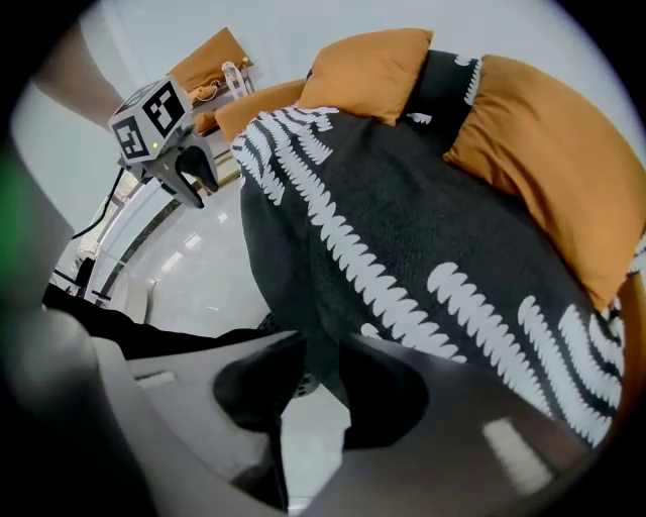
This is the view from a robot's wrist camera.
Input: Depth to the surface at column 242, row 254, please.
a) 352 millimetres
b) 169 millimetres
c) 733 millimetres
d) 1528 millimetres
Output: c
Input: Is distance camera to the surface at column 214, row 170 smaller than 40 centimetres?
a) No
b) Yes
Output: b
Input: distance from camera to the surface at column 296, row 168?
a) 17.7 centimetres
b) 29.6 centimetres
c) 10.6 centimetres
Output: b
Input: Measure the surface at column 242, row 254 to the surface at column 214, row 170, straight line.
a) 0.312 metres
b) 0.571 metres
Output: b
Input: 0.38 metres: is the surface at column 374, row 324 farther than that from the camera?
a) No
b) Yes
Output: a
